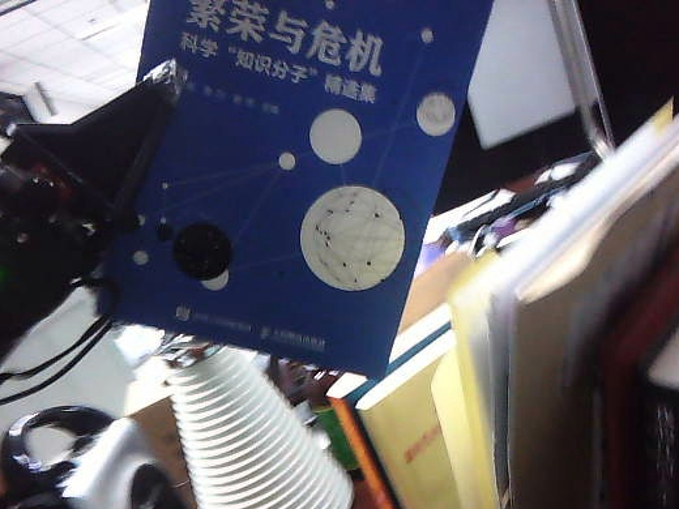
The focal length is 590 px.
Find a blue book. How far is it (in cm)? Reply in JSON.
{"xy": [285, 202], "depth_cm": 33.6}
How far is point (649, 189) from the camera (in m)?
0.268
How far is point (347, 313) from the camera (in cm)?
35.4
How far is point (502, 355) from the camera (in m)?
0.237
